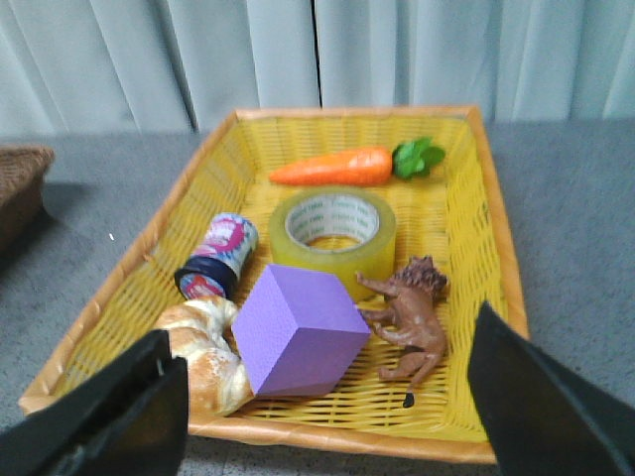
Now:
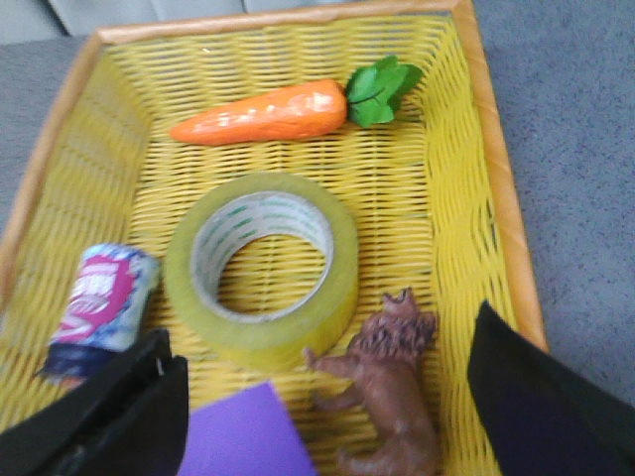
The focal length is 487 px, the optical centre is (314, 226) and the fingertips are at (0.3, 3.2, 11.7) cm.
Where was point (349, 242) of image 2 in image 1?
[390, 222]
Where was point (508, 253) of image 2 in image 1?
[495, 223]
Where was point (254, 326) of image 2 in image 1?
[325, 254]
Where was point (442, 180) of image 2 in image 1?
[456, 209]
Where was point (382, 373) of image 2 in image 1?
[408, 290]
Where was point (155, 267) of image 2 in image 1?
[256, 236]
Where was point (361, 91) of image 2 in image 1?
[403, 156]
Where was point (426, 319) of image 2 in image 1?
[440, 273]
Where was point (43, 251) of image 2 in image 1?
[183, 219]
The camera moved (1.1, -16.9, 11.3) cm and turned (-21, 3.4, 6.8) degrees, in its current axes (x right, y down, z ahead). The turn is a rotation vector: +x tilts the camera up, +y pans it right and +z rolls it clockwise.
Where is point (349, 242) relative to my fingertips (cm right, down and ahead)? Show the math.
Same point in image 1: (390, 222)
Lens distortion: small
Corrected for the turn = (390, 222) rotated by (21, -3.4, -6.8) degrees = (353, 27)
Shift in y = 27 − 242 = -215 px
Pixels from centre = 27 − 226 = -199 px
Depth = (focal length × move down − pixels from centre × move ahead) / shift = (487 × (-16.9) − (-199) × 11.3) / (-215) = (-8230.3 − (-2248.7)) / (-215) = -5981.6 / (-215) = 27.8 cm
Right of the camera = (x − centre x) × depth / focal length = (349 − 314) × 27.8 / 487 = 2.0 cm
Down from the camera = (y − centre y) × depth / focal length = (242 − 226) × 27.8 / 487 = 0.9 cm
Offset = (right, down, depth) − fingertips = (2.0, 0.9, 27.8) − (0.3, 3.2, 11.7) = (1.7, -2.3, 16.1) cm
Would the fingertips close on that exact spot? no
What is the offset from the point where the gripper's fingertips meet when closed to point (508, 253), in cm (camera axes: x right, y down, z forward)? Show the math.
Same point in image 1: (495, 223)
Lens distortion: small
Corrected for the turn = (495, 223) rotated by (21, -3.4, -6.8) degrees = (463, 16)
Shift in y = 16 − 253 = -237 px
Pixels from centre = 16 − 226 = -210 px
Depth = (focal length × move down − pixels from centre × move ahead) / shift = (487 × (-16.9) − (-210) × 11.3) / (-237) = (-8230.3 − (-2373)) / (-237) = -5857.3 / (-237) = 24.7 cm
Right of the camera = (x − centre x) × depth / focal length = (508 − 314) × 24.7 / 487 = 9.8 cm
Down from the camera = (y − centre y) × depth / focal length = (253 − 226) × 24.7 / 487 = 1.4 cm
Offset = (right, down, depth) − fingertips = (9.8, 1.4, 24.7) − (0.3, 3.2, 11.7) = (9.5, -1.8, 13.0) cm
Would the fingertips close on that exact spot? no
